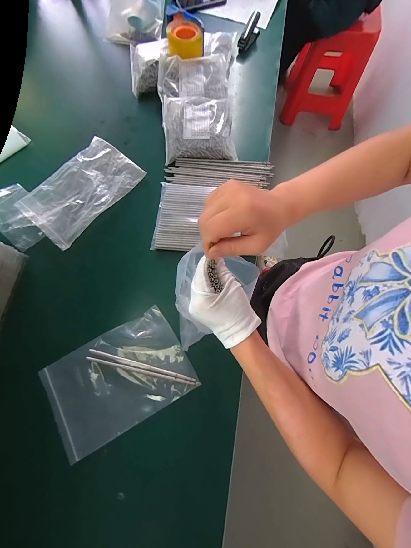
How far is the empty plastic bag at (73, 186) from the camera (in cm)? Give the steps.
Edges: (39, 228), (121, 153)
Physical size ~ 29.5 cm
Size in pixels = sqrt((121 - 39)**2 + (228 - 153)**2) = 111 px
Focal length ~ 230 px
Depth = focal length * physical size / size in pixels = 230 * 29.5 / 111 = 61.1 cm
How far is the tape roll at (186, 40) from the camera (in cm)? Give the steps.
Edges: (180, 16), (180, 58)
Physical size ~ 11.8 cm
Size in pixels = 58 - 16 = 42 px
Depth = focal length * physical size / size in pixels = 230 * 11.8 / 42 = 64.6 cm
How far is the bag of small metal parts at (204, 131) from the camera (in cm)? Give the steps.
Edges: (162, 127), (231, 127)
Physical size ~ 18.9 cm
Size in pixels = 231 - 162 = 69 px
Depth = focal length * physical size / size in pixels = 230 * 18.9 / 69 = 63.0 cm
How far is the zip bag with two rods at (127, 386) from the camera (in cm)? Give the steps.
Edges: (54, 419), (180, 345)
Physical size ~ 31.7 cm
Size in pixels = sqrt((180 - 54)**2 + (419 - 345)**2) = 146 px
Depth = focal length * physical size / size in pixels = 230 * 31.7 / 146 = 49.9 cm
